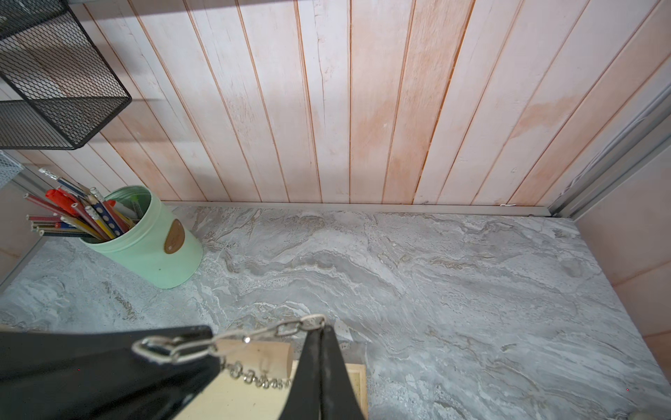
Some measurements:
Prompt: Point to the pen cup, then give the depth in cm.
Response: (152, 254), 37 centimetres

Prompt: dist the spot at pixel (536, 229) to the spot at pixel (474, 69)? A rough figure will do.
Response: 32 centimetres

